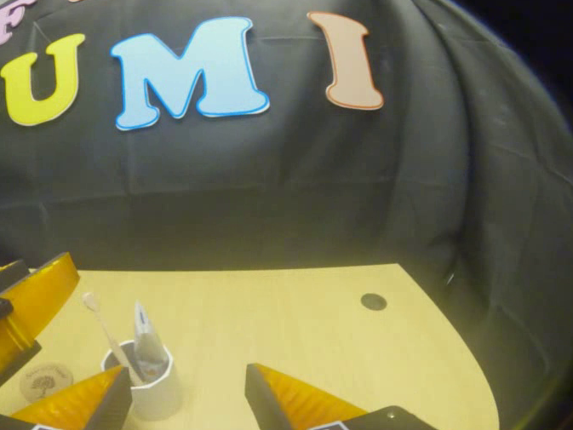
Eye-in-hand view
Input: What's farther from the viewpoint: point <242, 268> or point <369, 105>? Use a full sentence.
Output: Seen from the camera, of point <242, 268> and point <369, 105> the further one is point <242, 268>.
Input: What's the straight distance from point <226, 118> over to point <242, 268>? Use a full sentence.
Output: The straight-line distance between point <226, 118> and point <242, 268> is 15.8 inches.
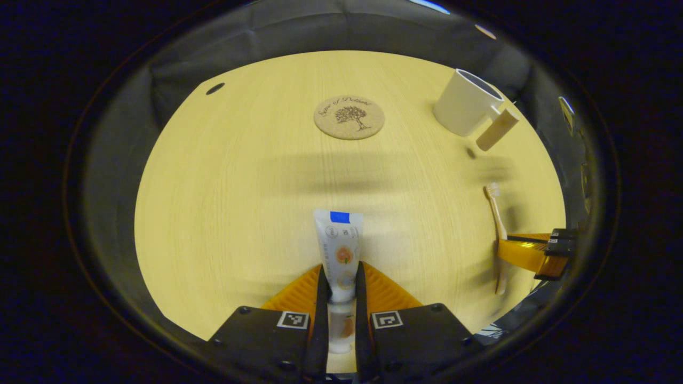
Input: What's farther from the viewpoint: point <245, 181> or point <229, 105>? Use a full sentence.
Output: Seen from the camera, of point <245, 181> and point <229, 105> the further one is point <229, 105>.
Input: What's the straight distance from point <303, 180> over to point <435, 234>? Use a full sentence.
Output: The straight-line distance between point <303, 180> and point <435, 234> is 6.0 inches.
